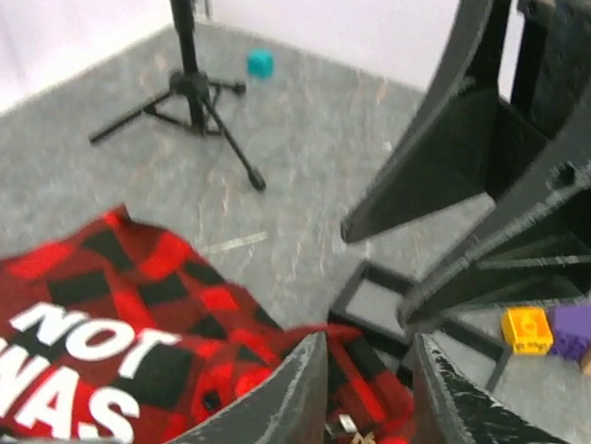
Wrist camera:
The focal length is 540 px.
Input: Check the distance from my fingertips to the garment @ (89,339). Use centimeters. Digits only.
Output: 23.9
